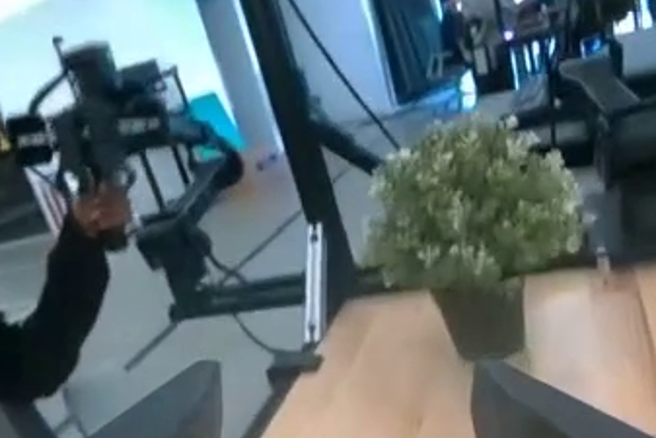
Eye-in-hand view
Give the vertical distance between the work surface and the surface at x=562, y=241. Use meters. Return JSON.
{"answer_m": 0.115}
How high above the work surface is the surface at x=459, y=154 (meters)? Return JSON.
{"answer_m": 0.199}
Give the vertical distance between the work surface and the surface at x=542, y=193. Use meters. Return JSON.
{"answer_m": 0.153}
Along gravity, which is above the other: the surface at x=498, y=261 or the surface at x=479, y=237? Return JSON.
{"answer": "surface at x=479, y=237"}
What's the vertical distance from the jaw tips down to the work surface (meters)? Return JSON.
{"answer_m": 0.266}
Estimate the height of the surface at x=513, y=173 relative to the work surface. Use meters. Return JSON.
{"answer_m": 0.173}
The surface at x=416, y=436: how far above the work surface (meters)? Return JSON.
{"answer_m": 0.000}
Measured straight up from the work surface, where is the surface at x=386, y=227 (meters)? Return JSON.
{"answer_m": 0.154}
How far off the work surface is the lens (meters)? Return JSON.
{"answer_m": 0.321}
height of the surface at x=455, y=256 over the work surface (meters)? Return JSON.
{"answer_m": 0.129}
